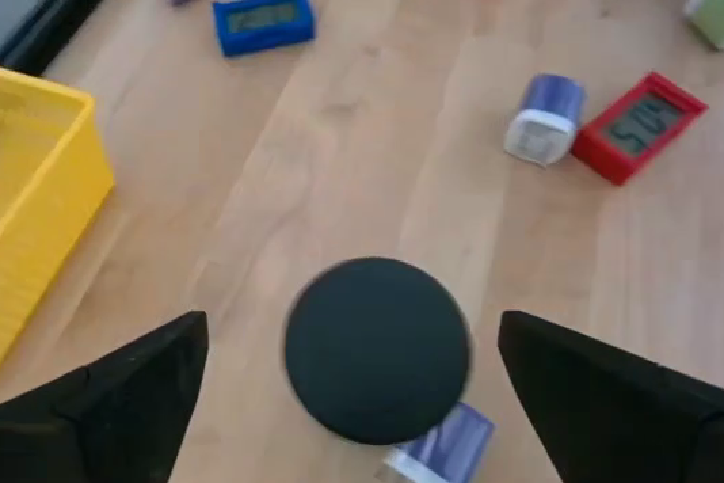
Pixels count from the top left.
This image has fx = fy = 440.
**If the camera were level and pointing due north, would the timer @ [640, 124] be toward the east or west?**
East.

**If you walked around to the far side and faced the camera, would the black round cap @ [376, 346] be on your right or left relative to the timer?**
Right.

**Applying a synthetic depth-of-field filter focused right near the lens, which would lose less detail, the black round cap @ [376, 346] or the timer?**
The black round cap.

**If the timer and the black round cap @ [376, 346] were towed in a line straight toward the camera, would the black round cap @ [376, 346] be in front?**
Yes.

